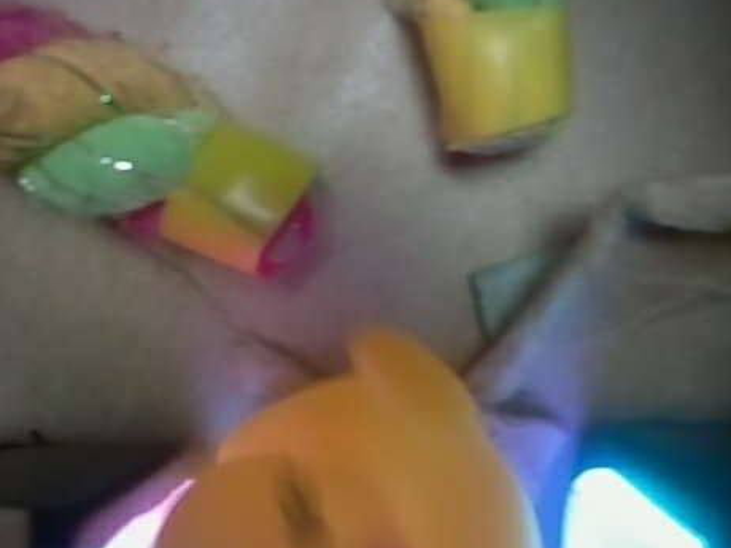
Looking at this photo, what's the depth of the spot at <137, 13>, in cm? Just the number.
4.9

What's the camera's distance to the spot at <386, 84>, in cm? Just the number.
5.0

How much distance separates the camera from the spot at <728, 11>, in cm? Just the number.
4.8

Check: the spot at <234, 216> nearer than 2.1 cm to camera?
no

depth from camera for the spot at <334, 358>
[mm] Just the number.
53

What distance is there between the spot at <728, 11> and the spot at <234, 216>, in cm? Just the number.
5.2

